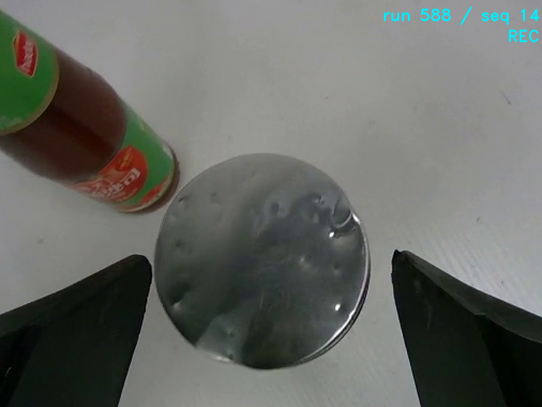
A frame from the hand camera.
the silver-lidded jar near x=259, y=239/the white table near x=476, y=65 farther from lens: white table
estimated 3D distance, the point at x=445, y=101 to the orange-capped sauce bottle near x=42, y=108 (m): 0.23
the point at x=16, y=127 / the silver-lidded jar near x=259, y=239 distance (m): 0.10
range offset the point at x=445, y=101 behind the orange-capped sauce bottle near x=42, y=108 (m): 0.12
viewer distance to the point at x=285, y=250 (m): 0.11
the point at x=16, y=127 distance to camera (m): 0.15
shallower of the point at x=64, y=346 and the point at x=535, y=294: point at x=64, y=346
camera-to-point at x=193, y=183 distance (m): 0.12
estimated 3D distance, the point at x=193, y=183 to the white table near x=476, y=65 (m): 0.23
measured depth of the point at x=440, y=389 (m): 0.10
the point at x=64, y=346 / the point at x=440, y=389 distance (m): 0.09
